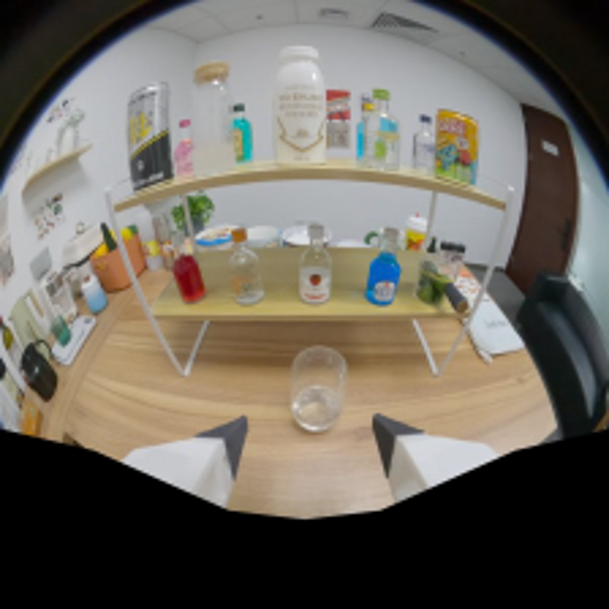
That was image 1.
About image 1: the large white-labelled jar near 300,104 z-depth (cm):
15.5
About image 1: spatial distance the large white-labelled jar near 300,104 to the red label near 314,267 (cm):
18.1
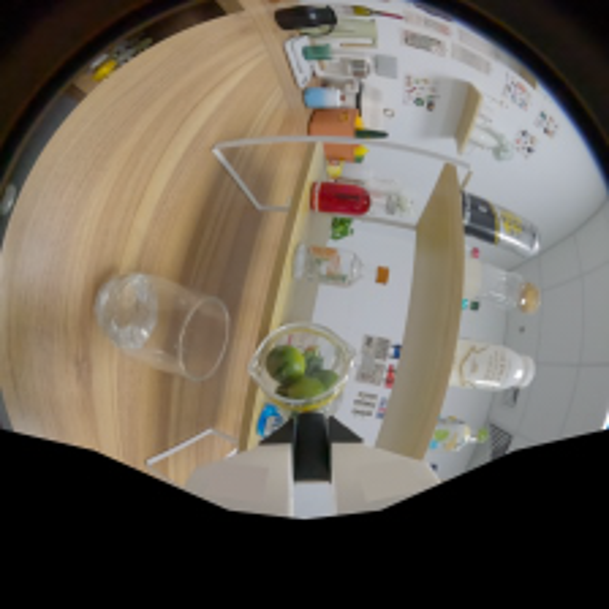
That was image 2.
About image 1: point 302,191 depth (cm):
187.5
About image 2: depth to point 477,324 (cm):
178.2
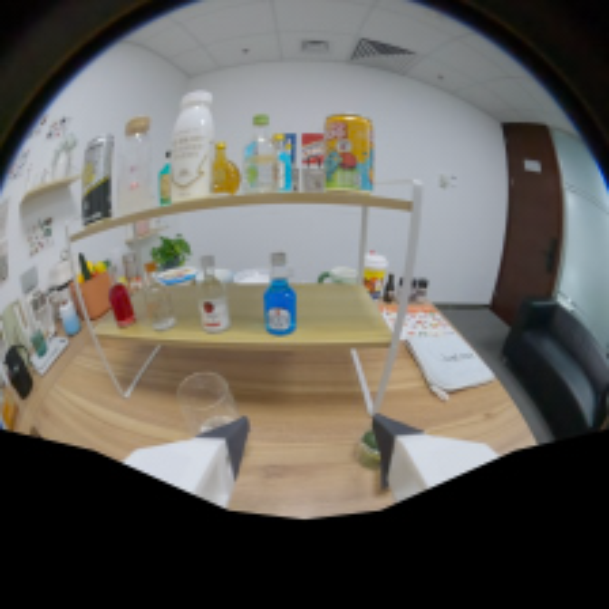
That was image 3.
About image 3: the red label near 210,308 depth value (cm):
27.7
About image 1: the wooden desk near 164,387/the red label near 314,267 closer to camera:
red label
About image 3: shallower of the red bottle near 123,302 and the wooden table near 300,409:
red bottle
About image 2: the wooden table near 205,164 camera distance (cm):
26.9
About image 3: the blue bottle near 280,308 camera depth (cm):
27.8
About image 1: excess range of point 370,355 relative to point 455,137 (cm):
27.7
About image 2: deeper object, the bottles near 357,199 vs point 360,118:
point 360,118
